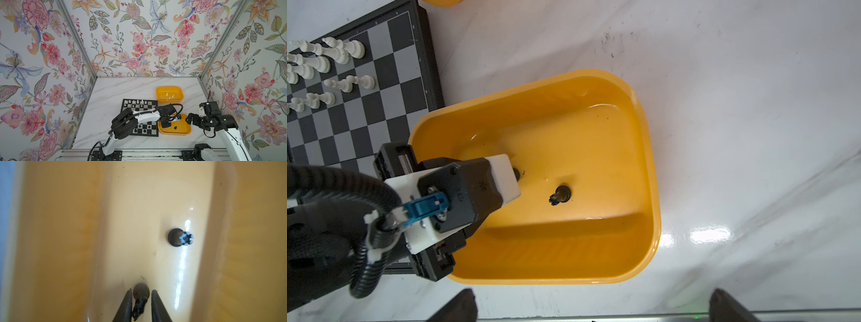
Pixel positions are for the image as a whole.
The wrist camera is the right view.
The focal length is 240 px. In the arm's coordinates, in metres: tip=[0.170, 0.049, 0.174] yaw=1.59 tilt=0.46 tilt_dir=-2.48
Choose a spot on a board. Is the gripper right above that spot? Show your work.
Board: pixel (351, 128)
Where the gripper would land: (632, 201)
Offset right in the image: about -0.382 m
Offset up in the image: about 0.076 m
Image right, in the arm's axes = (cos(yaw), sin(yaw)) = (cos(1.59), sin(1.59)) = (-0.019, 1.000)
Image up, in the arm's axes = (-sin(yaw), cos(yaw)) = (-1.000, -0.019)
Move = offset right * image right + offset up * image up = -0.382 * (-0.019, 1.000) + 0.076 * (-1.000, -0.019) = (-0.069, -0.383) m
New position = tip + move = (0.170, 0.049) + (-0.069, -0.383) = (0.101, -0.334) m
Length of the move = sqrt((-0.069)^2 + (-0.383)^2) = 0.389 m
Lined up (within 0.02 m)? 0.389 >= 0.02, so no
